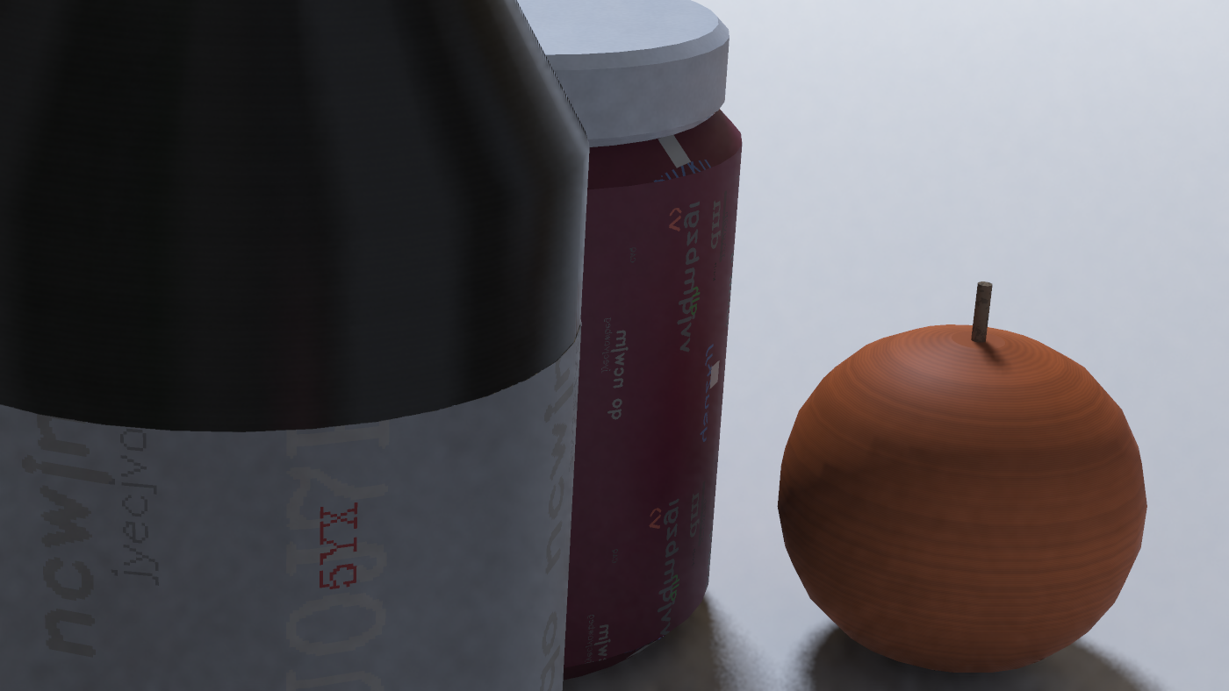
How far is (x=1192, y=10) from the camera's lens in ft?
3.398

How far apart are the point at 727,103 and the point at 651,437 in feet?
1.482

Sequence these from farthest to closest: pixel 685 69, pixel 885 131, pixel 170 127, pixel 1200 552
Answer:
pixel 885 131, pixel 1200 552, pixel 685 69, pixel 170 127

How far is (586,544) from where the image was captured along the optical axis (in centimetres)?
34.6

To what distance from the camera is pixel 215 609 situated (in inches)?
7.14

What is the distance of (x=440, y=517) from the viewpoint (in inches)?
7.36

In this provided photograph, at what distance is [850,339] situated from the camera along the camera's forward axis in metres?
0.537

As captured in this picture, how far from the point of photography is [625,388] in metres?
0.340

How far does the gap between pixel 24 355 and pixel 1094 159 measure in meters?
0.602

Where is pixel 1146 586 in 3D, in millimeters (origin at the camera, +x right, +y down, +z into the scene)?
(103, 47, 408)

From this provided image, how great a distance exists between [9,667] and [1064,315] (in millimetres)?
419

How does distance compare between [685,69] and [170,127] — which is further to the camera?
[685,69]

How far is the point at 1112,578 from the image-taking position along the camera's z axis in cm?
35.1

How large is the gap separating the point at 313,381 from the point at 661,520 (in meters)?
0.184

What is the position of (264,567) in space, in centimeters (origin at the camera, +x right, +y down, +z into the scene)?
(-3.0, 1.9, 18.1)

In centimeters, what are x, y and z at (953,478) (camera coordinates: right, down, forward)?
(5.5, 2.1, 33.9)

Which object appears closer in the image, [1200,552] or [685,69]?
[685,69]

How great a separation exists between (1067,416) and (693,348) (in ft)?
0.205

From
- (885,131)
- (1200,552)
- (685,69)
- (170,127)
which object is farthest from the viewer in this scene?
(885,131)

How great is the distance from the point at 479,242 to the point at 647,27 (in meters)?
0.170

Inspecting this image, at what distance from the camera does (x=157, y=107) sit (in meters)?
0.171

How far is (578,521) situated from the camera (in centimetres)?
34.3
